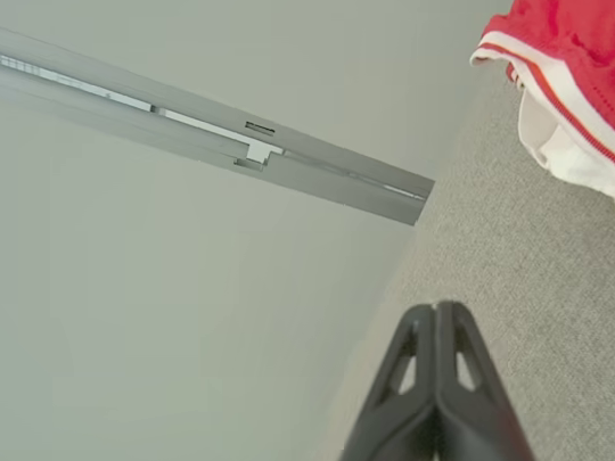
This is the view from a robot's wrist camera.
Query: Taking depth into account, what's the distance between the spot at (63, 265) and the spot at (459, 7), in centimetres? A rough figure will do.
Result: 55 centimeters.
Query: depth check: the spot at (350, 220) vs the spot at (8, 433), which is farther
Result: The spot at (8, 433).
Query: At what distance from the camera does the spot at (236, 141) appear, in centimetres? A rough figure will do.
Result: 66 centimeters.
Query: Along the viewing direction, how far away is the spot at (58, 387), in centimetres? A rough figure will do.
Result: 81 centimeters.
Query: Tell me the distance from the camera to the spot at (63, 265). Give it in centimetres. A rough figure will do.
Result: 73 centimeters.
Query: How far is the spot at (212, 208) from me, looking through this camera, in centimetres? A rough figure will do.
Result: 70 centimeters.
Query: how far away is the spot at (459, 7) from the camera in this shot
Give it in centimetres. A rough figure will do.
Result: 59 centimeters.
Query: Can you measure the spot at (236, 141) to the spot at (58, 387), in centimetres? A rough figure will do.
Result: 43 centimeters.
